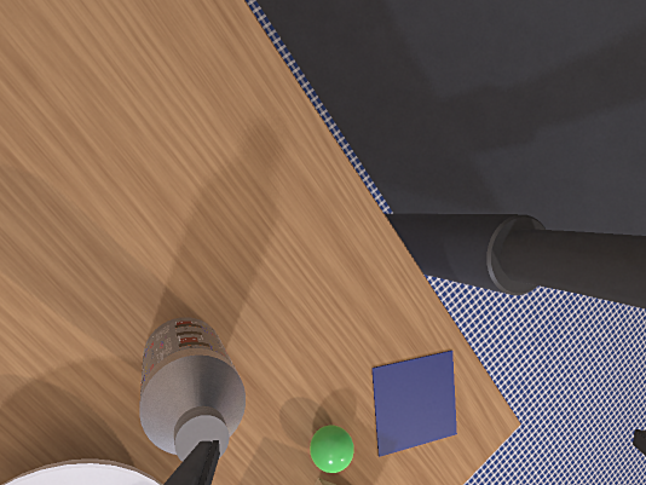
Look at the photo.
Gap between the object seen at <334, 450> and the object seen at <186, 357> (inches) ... 4.5 inches
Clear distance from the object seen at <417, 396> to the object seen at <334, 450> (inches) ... 1.6 inches
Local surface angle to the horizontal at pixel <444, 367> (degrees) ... 0 degrees
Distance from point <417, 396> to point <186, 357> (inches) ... 11.5 inches
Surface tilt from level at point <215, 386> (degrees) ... 57 degrees
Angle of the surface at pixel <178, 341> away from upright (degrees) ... 0 degrees
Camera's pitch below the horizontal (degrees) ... 69 degrees
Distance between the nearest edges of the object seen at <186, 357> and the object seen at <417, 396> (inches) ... 6.2 inches
